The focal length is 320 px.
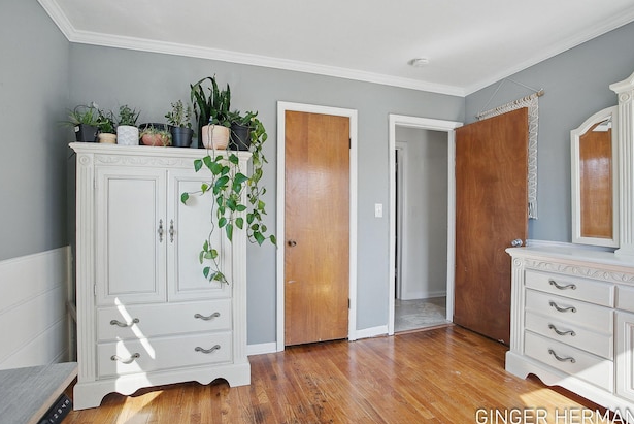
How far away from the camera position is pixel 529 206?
105 inches

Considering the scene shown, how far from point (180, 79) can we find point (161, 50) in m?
0.25

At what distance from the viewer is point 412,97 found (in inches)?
126

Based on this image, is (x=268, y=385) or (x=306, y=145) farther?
(x=306, y=145)

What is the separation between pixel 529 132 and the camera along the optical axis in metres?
2.67

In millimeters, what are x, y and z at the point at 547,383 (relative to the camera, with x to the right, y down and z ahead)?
(1487, 1102, 2079)

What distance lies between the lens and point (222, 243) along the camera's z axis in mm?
2124

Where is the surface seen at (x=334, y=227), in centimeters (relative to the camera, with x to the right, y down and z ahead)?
(16, 14, 290)

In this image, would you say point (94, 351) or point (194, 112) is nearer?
point (94, 351)

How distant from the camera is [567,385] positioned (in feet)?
6.45

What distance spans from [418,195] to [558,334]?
2.63 metres

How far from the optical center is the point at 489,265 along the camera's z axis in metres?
2.93

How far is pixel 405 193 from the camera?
14.4ft

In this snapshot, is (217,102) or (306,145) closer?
(217,102)

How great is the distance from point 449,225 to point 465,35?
5.91 feet

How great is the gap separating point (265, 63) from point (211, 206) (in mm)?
1362

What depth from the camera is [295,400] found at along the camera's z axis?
199 cm

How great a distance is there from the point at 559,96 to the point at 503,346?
209cm

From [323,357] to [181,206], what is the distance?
1.62m

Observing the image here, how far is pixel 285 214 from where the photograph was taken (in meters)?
2.74

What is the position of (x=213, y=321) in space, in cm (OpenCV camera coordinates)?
(-67, 71, 211)
